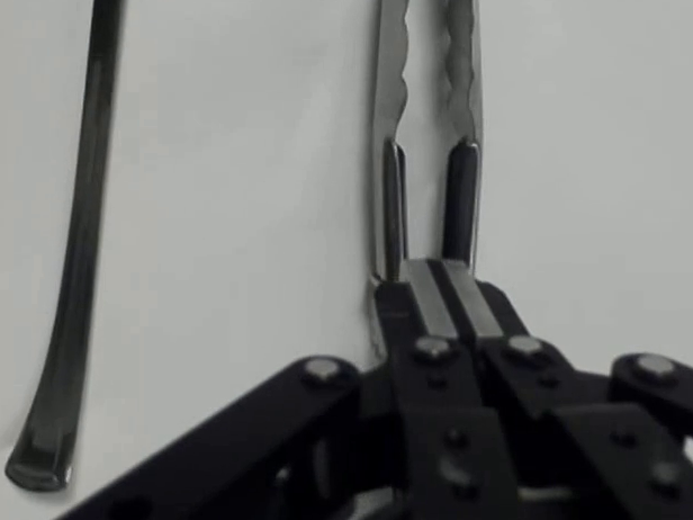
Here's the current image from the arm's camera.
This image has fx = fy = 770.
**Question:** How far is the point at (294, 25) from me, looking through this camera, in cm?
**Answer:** 22.0 cm.

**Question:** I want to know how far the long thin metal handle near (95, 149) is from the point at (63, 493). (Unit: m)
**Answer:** 0.098 m.

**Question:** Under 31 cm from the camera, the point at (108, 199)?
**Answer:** Yep.

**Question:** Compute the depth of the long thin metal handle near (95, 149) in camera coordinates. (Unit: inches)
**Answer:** 8.3 in.

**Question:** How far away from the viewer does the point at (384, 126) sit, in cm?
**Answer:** 22.5 cm.

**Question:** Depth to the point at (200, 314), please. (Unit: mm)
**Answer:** 221 mm.

